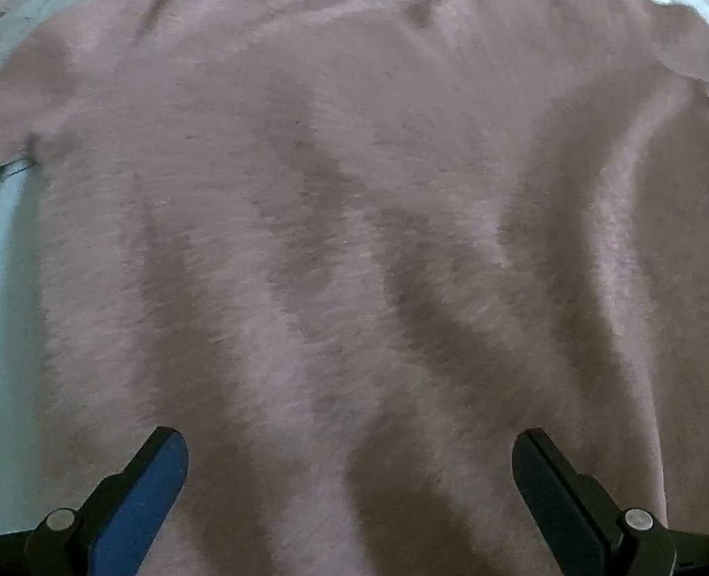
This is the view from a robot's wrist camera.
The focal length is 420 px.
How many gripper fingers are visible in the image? Two gripper fingers are visible.
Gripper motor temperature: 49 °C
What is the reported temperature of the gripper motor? The reported gripper motor temperature is 49 °C.
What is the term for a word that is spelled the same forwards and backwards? Such a word is called a palindrome.
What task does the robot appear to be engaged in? Handling or folding a piece of fabric.
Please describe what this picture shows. The picture shows a wrinkled, brownish-pink piece of soft fabric spread over a pale blue-green surface, with two dark gripper fingers at the lower edge.
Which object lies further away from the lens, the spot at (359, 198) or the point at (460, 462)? the spot at (359, 198)
